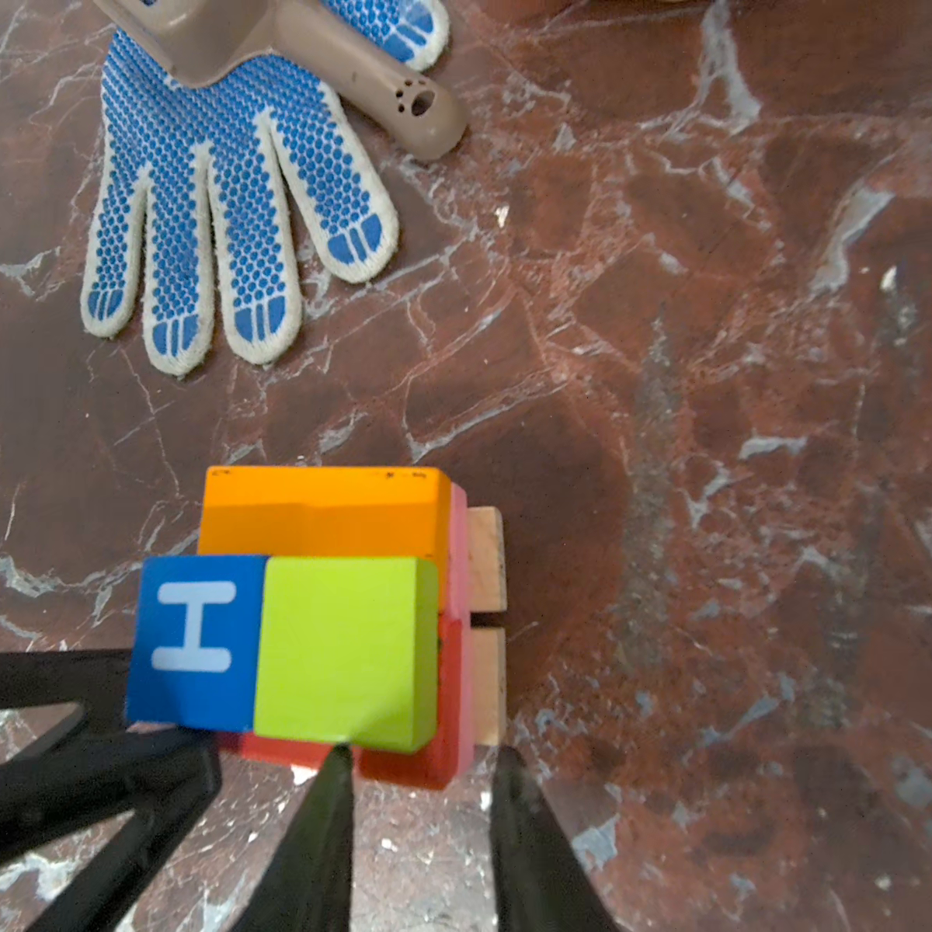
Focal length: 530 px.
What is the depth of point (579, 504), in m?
0.14
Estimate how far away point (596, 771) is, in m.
0.13
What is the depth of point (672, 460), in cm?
13.9
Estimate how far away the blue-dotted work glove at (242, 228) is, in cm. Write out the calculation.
Real span ≈ 11.2 cm
Edge pixels: (231, 348), (260, 58)
Span in pixels = sqrt((260 - 231)^2 + (348 - 58)^2) = 291 px
Distance from the camera = focal length * real span / span in pixels = 530 * 11.2 / 291 = 20.4 cm
